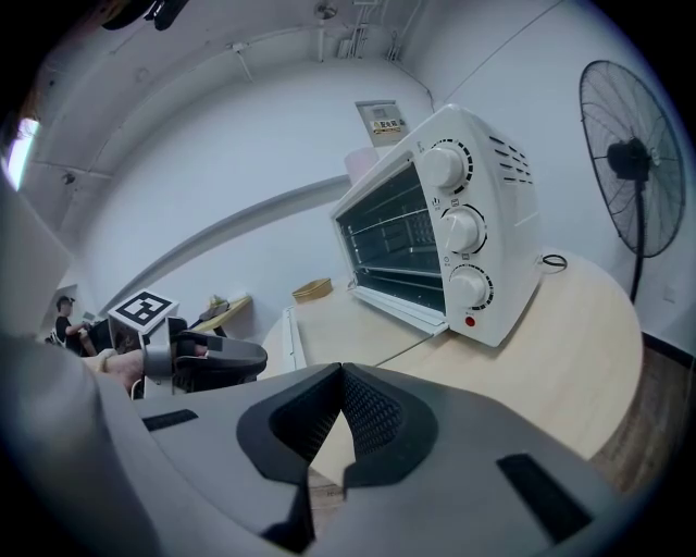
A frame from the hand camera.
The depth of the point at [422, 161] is 0.125 metres.
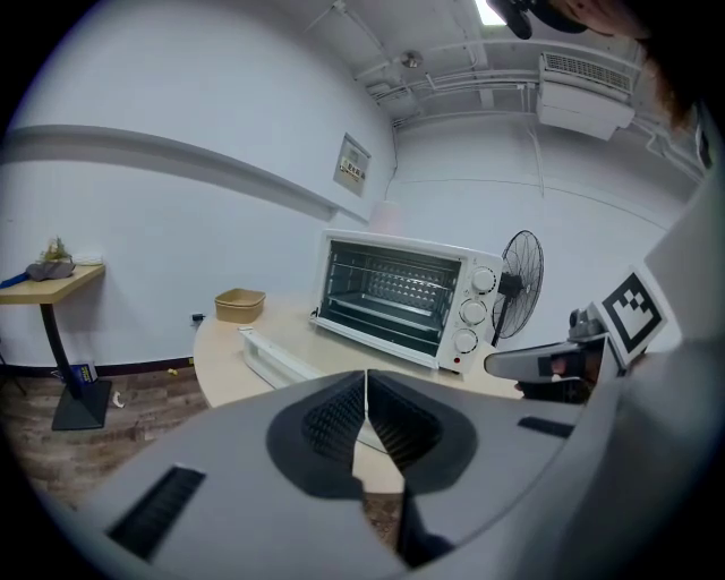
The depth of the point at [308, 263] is 1.468 metres.
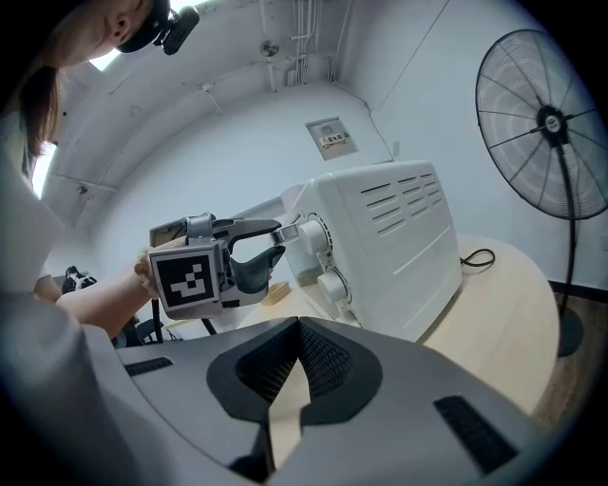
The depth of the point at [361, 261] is 0.129 metres.
